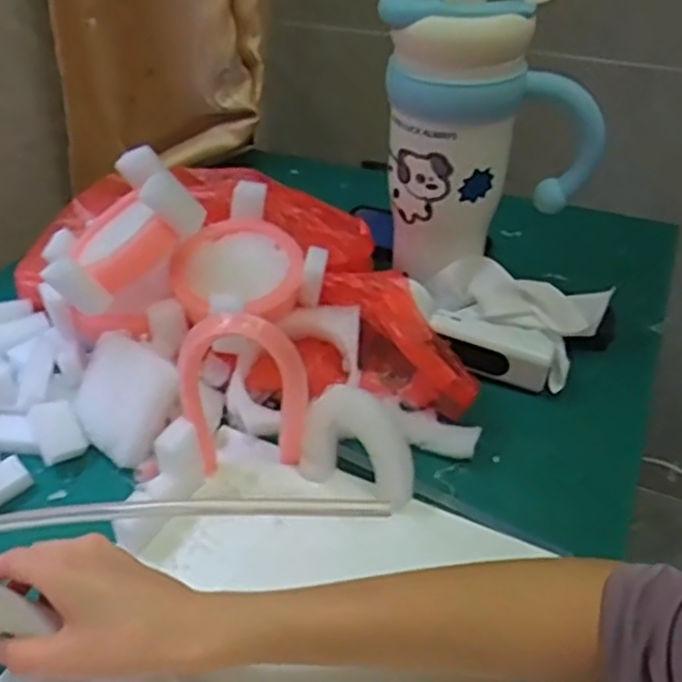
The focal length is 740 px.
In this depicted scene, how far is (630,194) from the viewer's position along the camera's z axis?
116.2 centimetres

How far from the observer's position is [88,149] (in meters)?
1.005

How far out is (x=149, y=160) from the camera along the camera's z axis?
1.804 feet

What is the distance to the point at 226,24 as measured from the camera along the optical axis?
79.8cm

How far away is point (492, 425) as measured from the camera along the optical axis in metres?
0.544

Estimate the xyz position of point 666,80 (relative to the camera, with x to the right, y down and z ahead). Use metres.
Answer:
(0.446, -0.357, 1.037)

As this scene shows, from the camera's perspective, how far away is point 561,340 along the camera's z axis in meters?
0.601

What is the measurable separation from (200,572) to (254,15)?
2.053 feet

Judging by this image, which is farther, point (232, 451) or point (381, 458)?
point (232, 451)

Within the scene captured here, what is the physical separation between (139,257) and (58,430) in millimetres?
137

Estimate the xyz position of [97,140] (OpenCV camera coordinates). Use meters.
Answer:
(-0.328, -0.271, 0.993)

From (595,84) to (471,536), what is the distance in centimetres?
85.3

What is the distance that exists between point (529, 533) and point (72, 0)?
2.597 ft

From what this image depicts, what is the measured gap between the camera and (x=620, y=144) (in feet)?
3.685

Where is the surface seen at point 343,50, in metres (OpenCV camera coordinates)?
(0.004, -0.474, 1.216)

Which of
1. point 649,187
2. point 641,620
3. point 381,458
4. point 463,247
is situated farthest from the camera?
point 649,187

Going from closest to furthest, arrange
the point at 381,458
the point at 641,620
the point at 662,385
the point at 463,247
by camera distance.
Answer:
the point at 641,620 < the point at 381,458 < the point at 463,247 < the point at 662,385

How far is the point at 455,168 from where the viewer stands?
55.7cm

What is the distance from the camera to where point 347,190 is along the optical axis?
33.94 inches

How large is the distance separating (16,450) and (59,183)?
52.0 cm

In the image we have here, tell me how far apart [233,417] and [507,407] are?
0.206m

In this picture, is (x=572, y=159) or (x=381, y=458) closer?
(x=381, y=458)

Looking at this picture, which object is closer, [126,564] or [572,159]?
[126,564]
